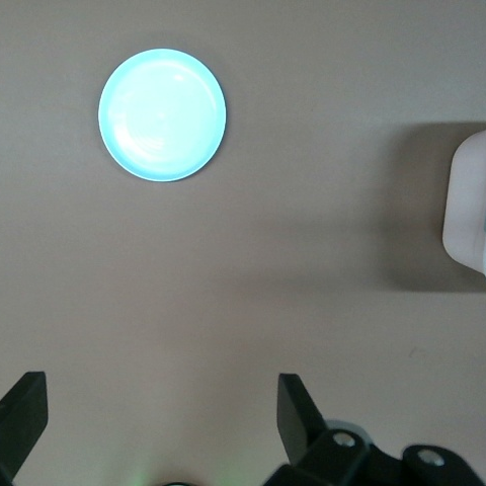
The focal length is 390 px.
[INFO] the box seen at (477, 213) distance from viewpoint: 50 centimetres
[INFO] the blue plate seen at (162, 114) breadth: 19 centimetres
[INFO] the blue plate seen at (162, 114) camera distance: 58 centimetres
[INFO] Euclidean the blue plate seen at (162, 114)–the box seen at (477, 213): 44 centimetres
